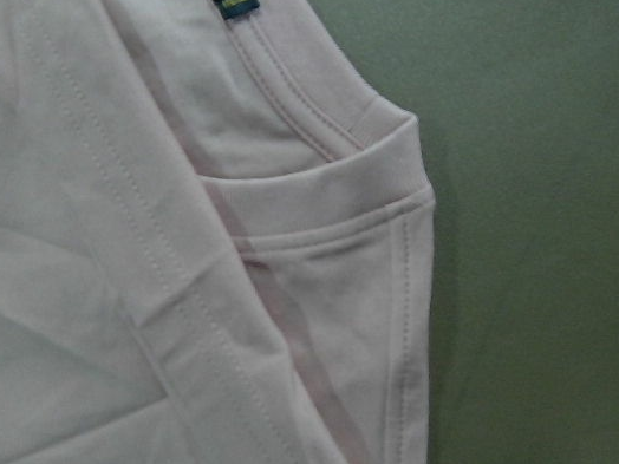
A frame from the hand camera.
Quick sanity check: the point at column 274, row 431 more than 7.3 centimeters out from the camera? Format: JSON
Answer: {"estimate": true}
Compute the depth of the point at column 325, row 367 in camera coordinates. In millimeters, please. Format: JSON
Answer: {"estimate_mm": 151}
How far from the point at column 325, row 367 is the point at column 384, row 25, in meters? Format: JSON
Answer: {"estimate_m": 0.098}
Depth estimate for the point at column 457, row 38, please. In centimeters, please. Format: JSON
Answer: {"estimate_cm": 15.3}
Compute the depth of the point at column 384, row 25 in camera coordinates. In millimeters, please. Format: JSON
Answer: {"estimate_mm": 155}
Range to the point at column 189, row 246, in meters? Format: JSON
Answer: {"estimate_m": 0.151}
